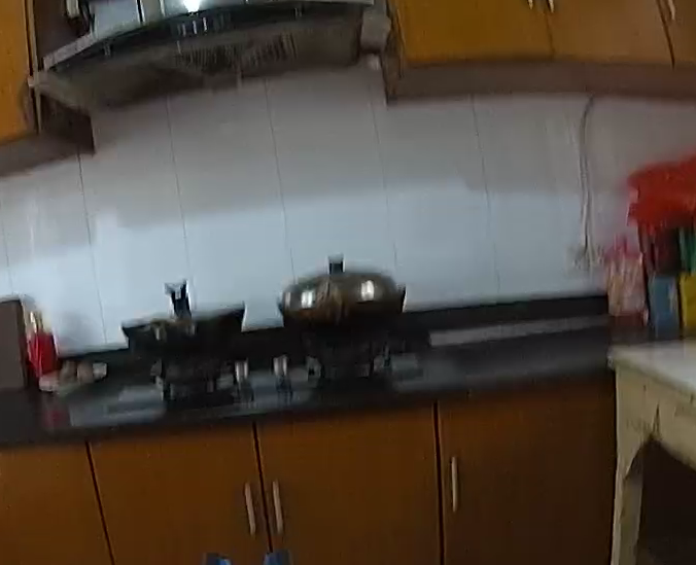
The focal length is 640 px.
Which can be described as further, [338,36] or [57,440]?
[338,36]

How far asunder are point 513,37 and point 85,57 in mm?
1016

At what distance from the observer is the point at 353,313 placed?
146.8cm

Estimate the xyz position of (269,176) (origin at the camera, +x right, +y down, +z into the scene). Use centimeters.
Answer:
(-22.2, -31.4, 183.4)

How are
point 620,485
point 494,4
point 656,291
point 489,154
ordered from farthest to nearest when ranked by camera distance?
point 489,154
point 656,291
point 494,4
point 620,485

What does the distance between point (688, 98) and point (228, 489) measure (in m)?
1.842

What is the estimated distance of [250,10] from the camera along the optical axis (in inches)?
53.83

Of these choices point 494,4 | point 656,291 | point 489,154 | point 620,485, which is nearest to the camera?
point 620,485

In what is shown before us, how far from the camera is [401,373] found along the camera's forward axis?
1.428 metres

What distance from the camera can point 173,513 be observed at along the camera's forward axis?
50.22 inches

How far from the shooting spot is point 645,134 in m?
1.859

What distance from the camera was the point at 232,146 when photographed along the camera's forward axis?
1.828 meters

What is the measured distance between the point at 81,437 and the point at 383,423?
656 mm

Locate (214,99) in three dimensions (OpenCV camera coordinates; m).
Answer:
(-0.378, -0.562, 1.827)

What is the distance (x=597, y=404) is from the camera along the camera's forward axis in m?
1.288

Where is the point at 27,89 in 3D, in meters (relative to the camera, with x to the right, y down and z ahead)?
(-0.788, -0.537, 1.434)

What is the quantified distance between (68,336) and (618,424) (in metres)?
1.561

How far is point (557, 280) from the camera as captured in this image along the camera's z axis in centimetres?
185.9

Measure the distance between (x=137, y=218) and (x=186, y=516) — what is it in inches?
36.90

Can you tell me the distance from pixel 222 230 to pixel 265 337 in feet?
1.170

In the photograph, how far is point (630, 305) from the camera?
175.1cm

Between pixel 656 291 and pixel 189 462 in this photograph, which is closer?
pixel 189 462

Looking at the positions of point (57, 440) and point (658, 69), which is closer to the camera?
point (57, 440)
